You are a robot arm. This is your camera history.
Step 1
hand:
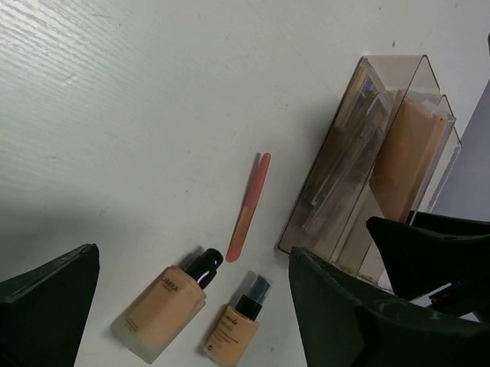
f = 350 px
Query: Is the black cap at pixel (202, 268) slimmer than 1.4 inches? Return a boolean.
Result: True
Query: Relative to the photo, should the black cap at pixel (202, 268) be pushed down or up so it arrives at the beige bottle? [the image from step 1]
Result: Down.
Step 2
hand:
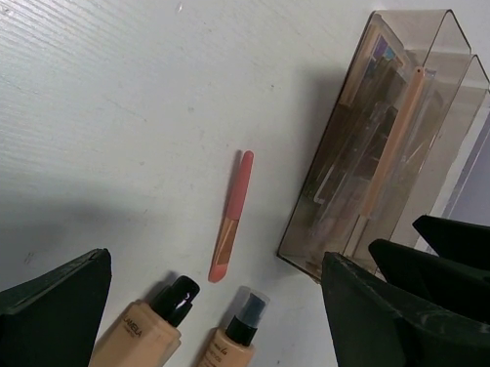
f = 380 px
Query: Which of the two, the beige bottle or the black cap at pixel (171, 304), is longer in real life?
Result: The beige bottle.
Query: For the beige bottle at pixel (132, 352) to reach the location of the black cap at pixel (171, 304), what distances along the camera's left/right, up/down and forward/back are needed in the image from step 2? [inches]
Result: 0.9 inches right, 1.1 inches up and 0.6 inches forward.
